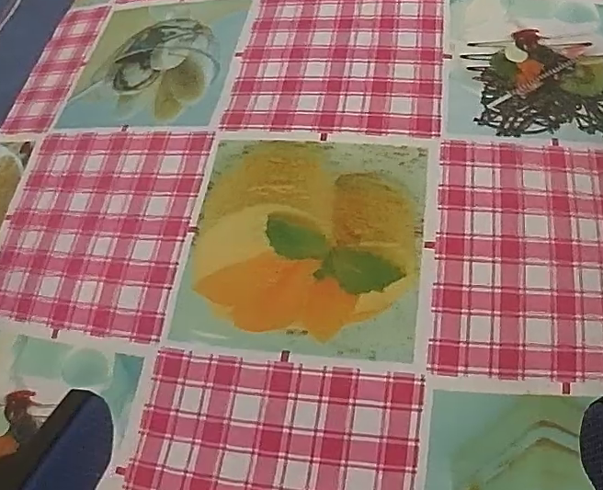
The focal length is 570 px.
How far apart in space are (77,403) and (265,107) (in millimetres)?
241

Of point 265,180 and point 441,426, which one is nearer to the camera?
point 441,426

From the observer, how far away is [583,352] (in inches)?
8.61

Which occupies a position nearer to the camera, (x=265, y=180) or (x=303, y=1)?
(x=265, y=180)

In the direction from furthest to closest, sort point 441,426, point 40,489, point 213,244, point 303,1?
point 303,1 → point 213,244 → point 441,426 → point 40,489

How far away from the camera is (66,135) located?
1.083ft

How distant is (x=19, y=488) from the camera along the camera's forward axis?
74mm

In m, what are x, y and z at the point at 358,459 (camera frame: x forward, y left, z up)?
(0.216, -0.022, -0.086)

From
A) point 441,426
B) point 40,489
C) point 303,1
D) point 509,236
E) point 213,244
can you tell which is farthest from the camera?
point 303,1

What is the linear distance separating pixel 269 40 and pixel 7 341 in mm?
234

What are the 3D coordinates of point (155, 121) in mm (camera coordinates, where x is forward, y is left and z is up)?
(320, 86, 72)

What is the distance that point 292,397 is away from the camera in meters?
0.233

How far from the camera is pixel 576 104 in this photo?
10.91 inches

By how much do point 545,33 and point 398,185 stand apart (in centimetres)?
14.3

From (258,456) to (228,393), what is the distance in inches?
1.23

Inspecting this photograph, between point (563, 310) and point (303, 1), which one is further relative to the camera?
point (303, 1)

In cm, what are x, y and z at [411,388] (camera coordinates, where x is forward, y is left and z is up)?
(22.6, -4.5, -6.0)

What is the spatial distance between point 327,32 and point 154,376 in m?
0.224

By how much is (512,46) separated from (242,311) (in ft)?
0.708

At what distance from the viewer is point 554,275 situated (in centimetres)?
23.7

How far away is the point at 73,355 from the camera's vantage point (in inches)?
10.24

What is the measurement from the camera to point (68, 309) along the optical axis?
0.896ft

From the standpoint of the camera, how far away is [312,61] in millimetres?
322
